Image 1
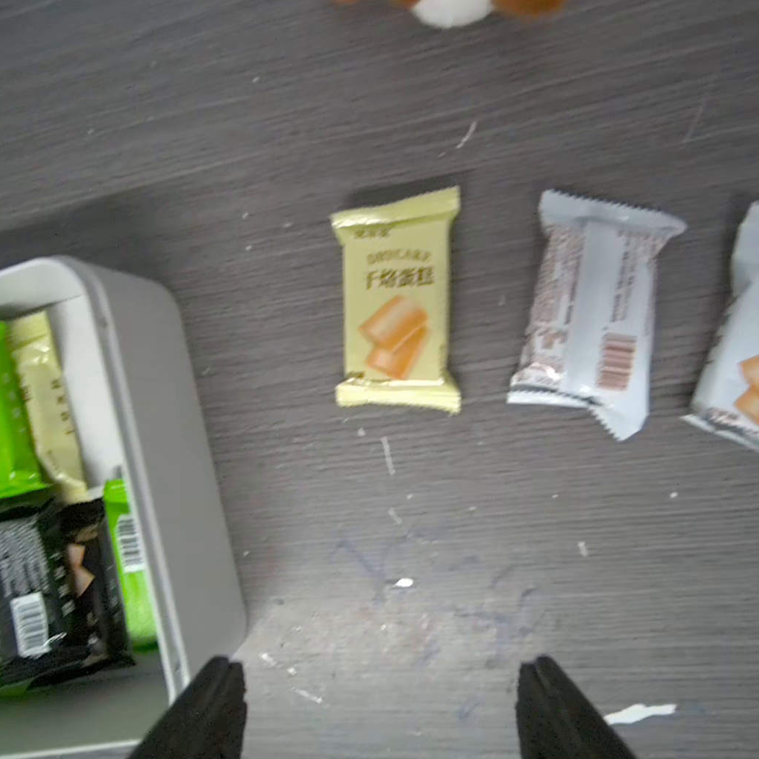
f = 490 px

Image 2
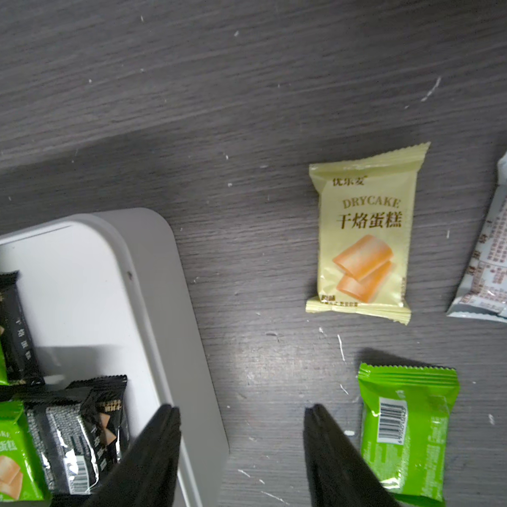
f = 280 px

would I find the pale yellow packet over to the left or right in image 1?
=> left
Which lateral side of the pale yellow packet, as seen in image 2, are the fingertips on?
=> left
